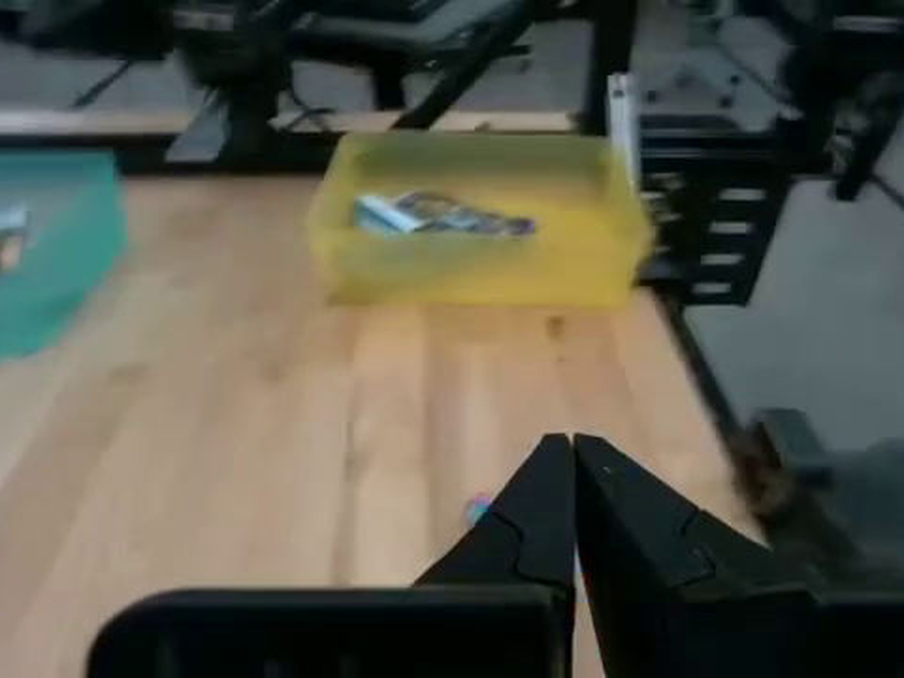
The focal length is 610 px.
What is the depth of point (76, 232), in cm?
44.8
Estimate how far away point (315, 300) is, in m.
0.48
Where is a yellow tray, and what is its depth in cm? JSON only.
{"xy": [548, 177], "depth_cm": 59.8}
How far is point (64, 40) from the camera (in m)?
0.39
